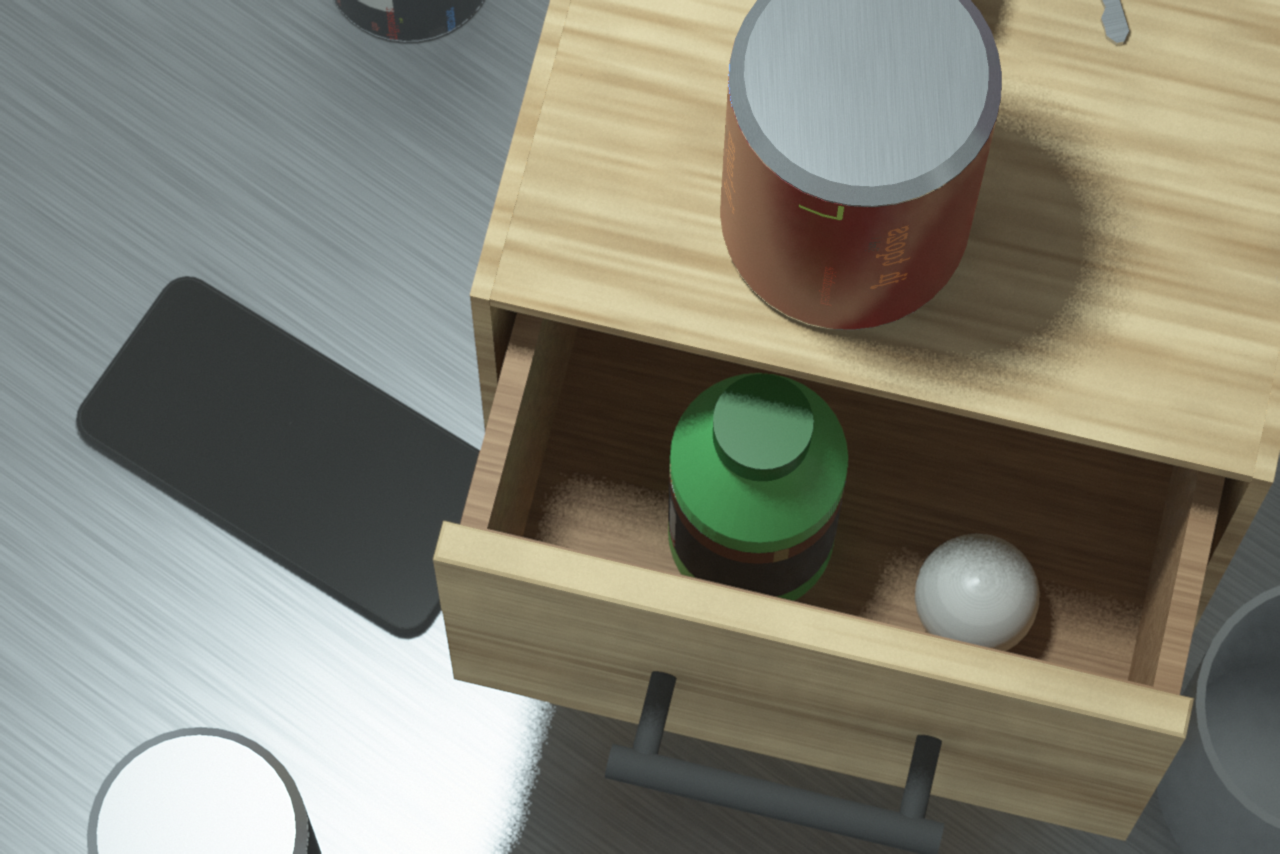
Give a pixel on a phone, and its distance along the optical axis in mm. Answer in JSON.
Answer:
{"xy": [284, 451], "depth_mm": 1473}

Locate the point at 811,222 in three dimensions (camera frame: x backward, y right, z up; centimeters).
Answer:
(-108.3, 4.7, 5.6)

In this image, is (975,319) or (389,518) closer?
(975,319)

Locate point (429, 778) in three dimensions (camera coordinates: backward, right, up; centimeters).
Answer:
(-144.4, -7.6, -12.8)

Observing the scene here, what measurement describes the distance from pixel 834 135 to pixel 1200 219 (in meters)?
0.160

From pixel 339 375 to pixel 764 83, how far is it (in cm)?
44.4

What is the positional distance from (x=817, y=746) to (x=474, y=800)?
0.224m

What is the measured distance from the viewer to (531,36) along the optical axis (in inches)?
60.34

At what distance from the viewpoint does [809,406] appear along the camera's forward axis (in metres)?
1.191

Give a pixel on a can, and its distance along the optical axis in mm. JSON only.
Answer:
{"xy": [855, 153], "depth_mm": 1063}

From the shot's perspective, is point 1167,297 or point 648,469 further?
point 648,469

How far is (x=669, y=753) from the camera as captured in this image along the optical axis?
1447 mm

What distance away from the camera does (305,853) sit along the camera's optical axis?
1328mm

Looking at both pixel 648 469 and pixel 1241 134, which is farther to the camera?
pixel 648 469

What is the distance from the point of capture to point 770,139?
1.064 meters

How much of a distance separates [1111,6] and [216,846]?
16.14 inches

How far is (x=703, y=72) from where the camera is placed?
3.900 ft

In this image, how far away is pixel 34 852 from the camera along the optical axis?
4.708 ft

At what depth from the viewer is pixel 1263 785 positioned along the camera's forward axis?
1.440 metres
